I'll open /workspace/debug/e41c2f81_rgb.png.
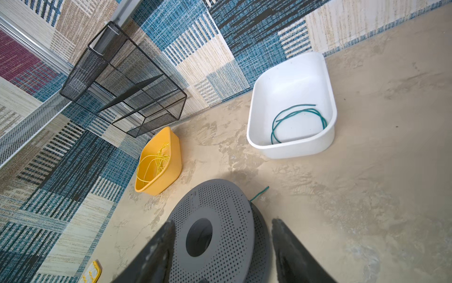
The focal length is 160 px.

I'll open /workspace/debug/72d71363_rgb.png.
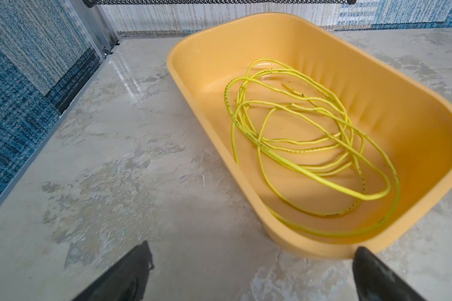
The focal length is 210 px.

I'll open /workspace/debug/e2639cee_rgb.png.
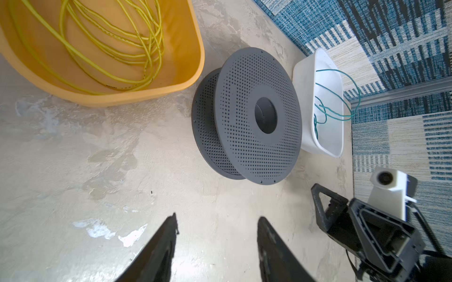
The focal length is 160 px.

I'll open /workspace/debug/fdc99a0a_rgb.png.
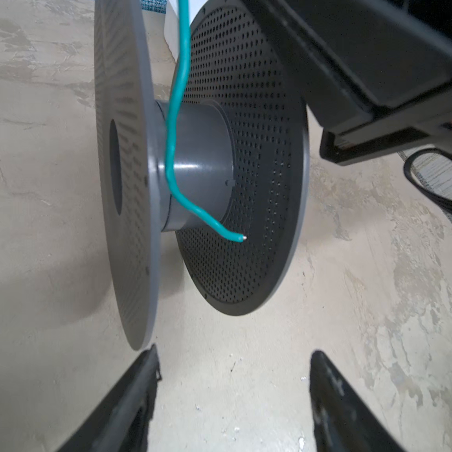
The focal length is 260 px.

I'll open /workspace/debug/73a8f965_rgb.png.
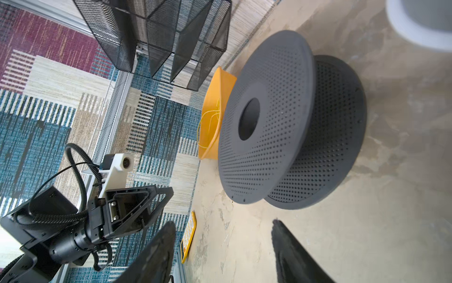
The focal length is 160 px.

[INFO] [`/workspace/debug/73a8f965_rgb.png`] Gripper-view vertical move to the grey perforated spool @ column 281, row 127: up
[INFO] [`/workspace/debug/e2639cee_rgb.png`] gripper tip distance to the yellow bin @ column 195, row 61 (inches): 6.8
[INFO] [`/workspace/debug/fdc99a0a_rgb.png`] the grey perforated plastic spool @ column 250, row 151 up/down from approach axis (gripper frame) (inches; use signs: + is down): -2.2
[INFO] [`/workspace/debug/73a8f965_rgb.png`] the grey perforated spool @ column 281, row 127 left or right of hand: right
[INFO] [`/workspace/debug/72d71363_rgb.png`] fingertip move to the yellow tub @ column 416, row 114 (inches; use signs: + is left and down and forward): (-5.4, -1.2, +3.8)
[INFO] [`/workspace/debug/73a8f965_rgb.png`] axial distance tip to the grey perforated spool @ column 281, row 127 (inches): 2.7
